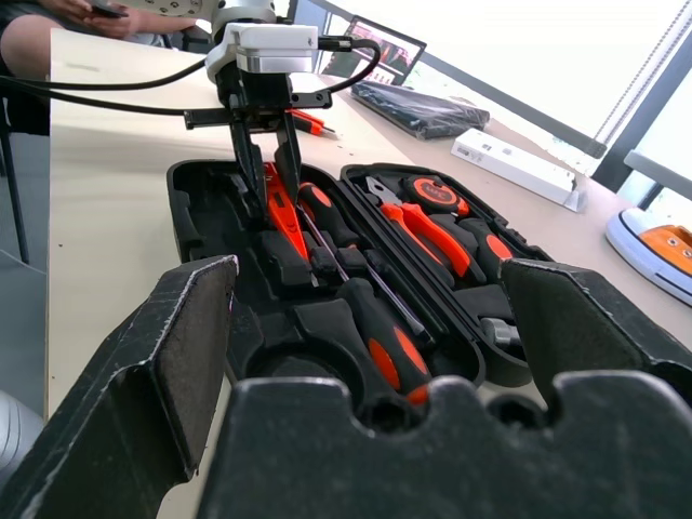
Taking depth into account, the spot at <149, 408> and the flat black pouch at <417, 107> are 670 millimeters apart.
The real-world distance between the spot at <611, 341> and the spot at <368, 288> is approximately 203 millimeters.
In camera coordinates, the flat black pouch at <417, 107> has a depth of 663 millimeters.
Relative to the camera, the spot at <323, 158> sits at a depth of 478 millimeters.
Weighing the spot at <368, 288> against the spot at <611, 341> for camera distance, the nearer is the spot at <611, 341>.
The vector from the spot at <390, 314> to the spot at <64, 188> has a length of 244 millimeters.
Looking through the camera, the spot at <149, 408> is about 60 millimeters away.
